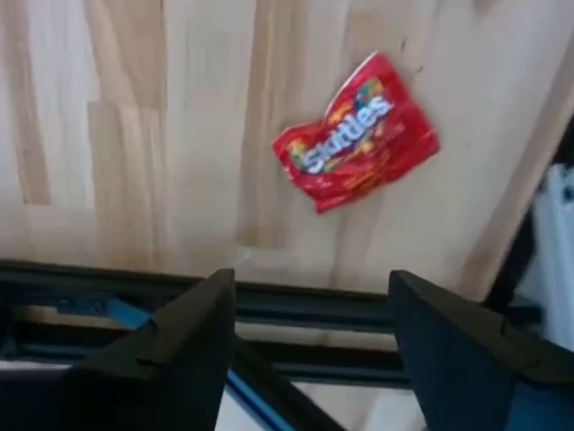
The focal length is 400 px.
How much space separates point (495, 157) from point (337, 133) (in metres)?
0.10

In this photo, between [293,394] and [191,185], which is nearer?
[293,394]

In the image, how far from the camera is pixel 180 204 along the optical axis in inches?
9.84

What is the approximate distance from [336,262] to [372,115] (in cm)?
10.6

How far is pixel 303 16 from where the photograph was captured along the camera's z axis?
0.670ft

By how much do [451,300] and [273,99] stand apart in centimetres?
16.6

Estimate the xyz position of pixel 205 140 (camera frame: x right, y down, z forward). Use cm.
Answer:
(-4.7, -4.4, 23.1)

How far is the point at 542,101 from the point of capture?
9.17 inches

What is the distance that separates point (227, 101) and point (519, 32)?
0.16 meters

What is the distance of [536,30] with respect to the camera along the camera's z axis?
21.4 cm

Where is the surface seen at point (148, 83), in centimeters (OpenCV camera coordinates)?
(-7.5, -7.2, 21.5)

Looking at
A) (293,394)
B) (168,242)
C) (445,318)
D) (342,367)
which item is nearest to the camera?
(445,318)

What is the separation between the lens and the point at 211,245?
0.27 metres

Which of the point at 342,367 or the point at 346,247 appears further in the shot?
the point at 342,367

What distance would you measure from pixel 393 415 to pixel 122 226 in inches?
10.75

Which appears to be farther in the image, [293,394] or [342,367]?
[342,367]

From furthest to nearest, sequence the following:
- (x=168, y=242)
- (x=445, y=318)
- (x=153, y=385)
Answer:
(x=168, y=242)
(x=445, y=318)
(x=153, y=385)

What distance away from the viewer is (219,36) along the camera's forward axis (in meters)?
0.21

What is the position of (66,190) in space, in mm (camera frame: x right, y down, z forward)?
(-136, -15, 241)

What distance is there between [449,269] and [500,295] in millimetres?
47

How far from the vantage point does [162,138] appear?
0.753 feet

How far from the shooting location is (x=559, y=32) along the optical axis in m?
0.21

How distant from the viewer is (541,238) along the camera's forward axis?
0.833 feet
